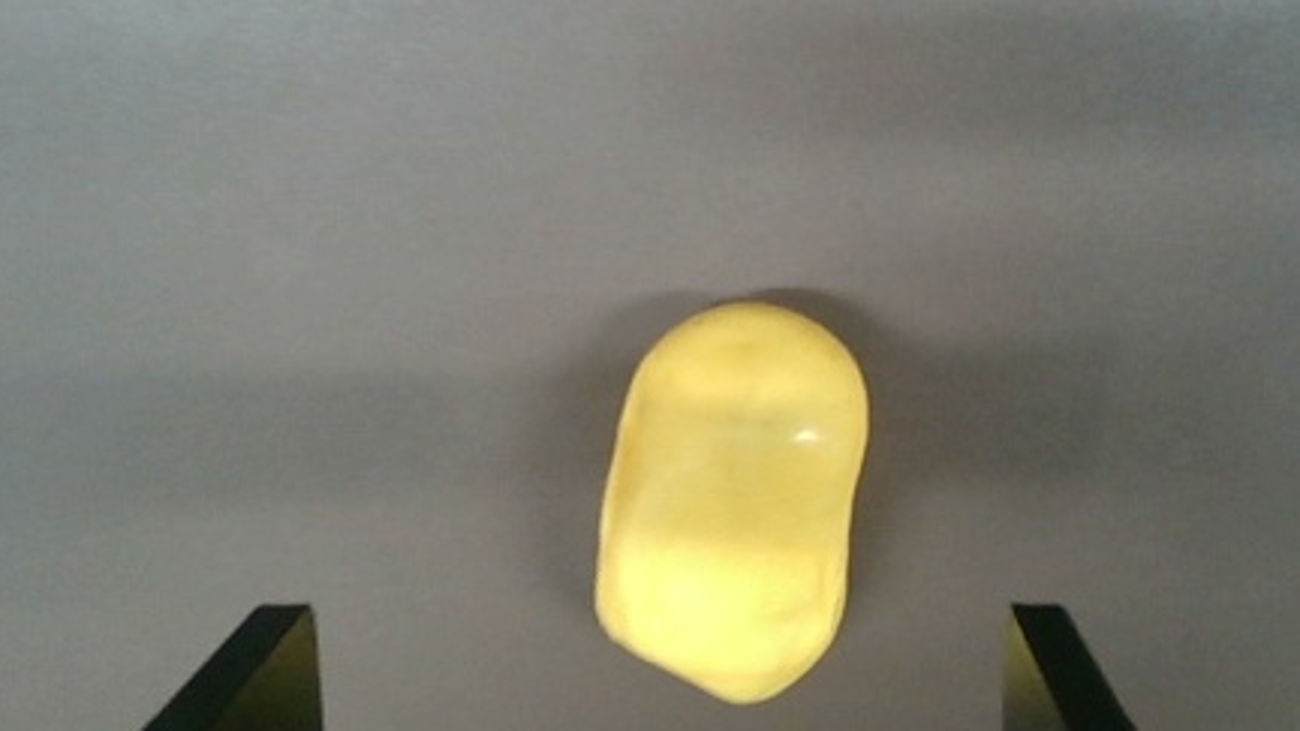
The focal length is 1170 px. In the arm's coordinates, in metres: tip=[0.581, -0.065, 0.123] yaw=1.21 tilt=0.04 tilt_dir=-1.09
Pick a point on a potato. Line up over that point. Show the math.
Potato: at (729, 494)
Going straight down, the gripper lands at: (699, 494)
Gap right in the image ~ 0.006 m
Gap up in the image ~ 0.000 m
Image right, in the arm's axes = (cos(yaw), sin(yaw)) = (cos(1.21), sin(1.21)) = (0.353, 0.936)
Image up, in the arm's axes = (-sin(yaw), cos(yaw)) = (-0.936, 0.353)
Move = gap right * image right + gap up * image up = 0.006 * (0.353, 0.936) + 0.000 * (-0.936, 0.353) = (0.002, 0.006) m
Target = tip + move = (0.581, -0.065) + (0.002, 0.006) = (0.583, -0.059) m
Distance to move = sqrt(0.002**2 + 0.006**2) = 0.006 m
Lined up before moving (within 0.02 m)? 0.006 < 0.02, so yes
